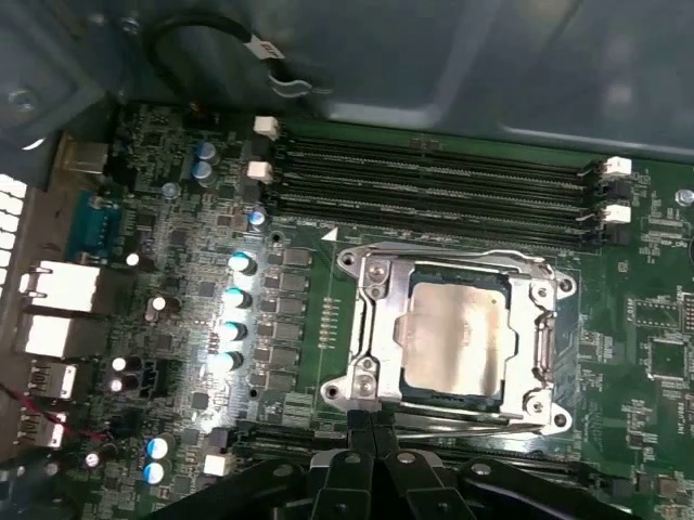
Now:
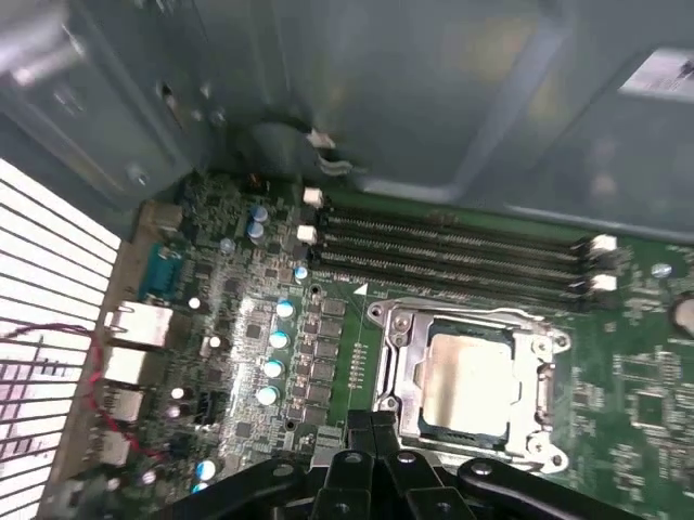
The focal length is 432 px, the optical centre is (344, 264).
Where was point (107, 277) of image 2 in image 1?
[13, 232]
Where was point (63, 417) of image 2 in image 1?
out of view
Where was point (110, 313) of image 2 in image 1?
[25, 276]
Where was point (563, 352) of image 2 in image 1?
[567, 298]
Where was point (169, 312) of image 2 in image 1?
[96, 271]
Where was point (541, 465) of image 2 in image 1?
[541, 426]
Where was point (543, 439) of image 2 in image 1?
[543, 397]
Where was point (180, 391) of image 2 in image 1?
[122, 361]
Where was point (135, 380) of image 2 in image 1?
[60, 352]
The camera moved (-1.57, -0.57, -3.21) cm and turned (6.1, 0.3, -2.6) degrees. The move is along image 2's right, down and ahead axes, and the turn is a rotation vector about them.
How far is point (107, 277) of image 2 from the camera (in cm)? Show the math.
Same point in image 1: (13, 232)
Lens distortion: small
With the camera's turn undone = (13, 232) rotated by (-6.1, -0.3, 2.6) degrees = (12, 263)
Parallax in x = 12 - 107 = -95 px
Pixels from centre = 12 - 344 = -332 px
Depth = (focal length * move right - pixels from centre * move ahead) / parallax = (432 * (-1.57) - (-332) * (-3.21)) / (-95) = (-678.24 - 1065.72) / (-95) = -1743.96 / (-95) = 18.4 cm
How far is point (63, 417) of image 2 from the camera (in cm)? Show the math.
Same point in image 1: out of view, so can't triangulate
Depth: about 16.5 cm
